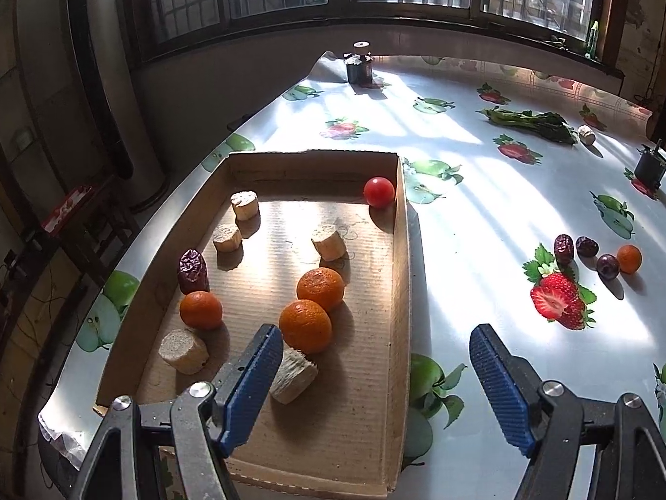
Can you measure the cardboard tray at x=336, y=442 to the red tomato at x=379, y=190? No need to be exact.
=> Roughly 22 centimetres
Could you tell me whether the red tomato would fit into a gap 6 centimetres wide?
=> Yes
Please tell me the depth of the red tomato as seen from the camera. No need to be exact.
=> Roughly 28 centimetres
